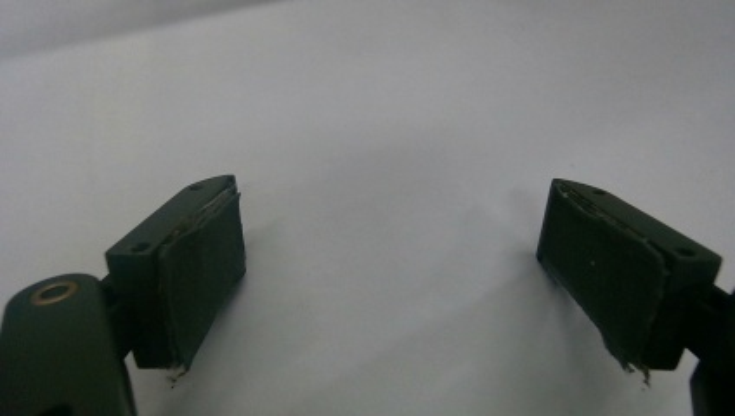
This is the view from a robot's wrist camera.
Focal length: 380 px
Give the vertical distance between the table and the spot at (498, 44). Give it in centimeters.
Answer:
Its height is 0.0 cm.
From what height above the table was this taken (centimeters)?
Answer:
It's 9.7 cm up.
